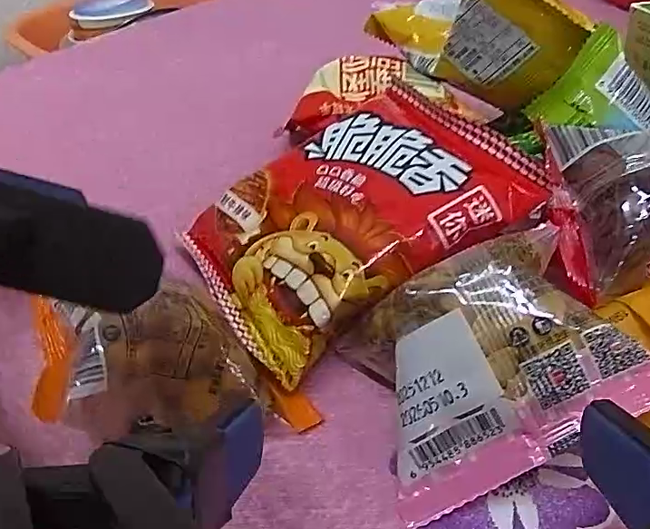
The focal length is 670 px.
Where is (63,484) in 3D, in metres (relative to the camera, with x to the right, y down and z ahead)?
(-0.038, 0.031, 0.088)

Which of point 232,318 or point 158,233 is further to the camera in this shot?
point 158,233

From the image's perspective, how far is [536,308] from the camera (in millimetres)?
164

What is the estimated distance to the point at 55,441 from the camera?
0.194 metres

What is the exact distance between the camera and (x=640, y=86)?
0.763 feet

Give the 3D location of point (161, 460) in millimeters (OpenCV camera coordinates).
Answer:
(-25, 30, 98)

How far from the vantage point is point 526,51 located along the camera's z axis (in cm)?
25.1

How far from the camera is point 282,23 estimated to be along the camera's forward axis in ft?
1.630

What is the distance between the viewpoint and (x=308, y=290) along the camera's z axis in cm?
20.7

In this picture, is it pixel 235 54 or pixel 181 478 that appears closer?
pixel 181 478

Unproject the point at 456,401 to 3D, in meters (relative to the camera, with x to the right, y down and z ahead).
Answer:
(0.032, 0.034, 0.165)

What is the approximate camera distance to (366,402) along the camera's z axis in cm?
20.2

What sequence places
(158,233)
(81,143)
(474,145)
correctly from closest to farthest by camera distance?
(474,145)
(158,233)
(81,143)

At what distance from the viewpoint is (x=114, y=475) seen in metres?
0.087

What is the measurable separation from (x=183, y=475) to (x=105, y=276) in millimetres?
44

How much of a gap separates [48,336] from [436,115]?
0.510 feet

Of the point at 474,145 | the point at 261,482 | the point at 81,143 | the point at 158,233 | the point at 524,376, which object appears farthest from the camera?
the point at 81,143

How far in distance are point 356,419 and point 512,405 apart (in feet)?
0.174

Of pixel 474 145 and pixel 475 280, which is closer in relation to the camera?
pixel 475 280

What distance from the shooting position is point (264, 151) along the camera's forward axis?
0.331 meters

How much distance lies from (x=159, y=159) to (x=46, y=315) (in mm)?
163

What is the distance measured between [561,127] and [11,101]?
1.148 feet

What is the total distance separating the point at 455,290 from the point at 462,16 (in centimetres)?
13.3
